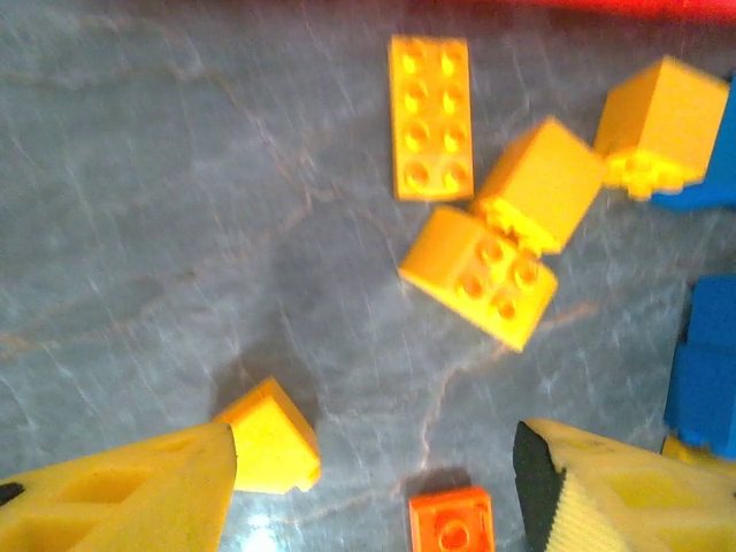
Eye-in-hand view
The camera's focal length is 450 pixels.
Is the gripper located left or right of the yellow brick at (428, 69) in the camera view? Left.
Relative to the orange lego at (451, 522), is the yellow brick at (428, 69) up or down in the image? Up.
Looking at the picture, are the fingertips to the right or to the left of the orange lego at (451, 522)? Left.
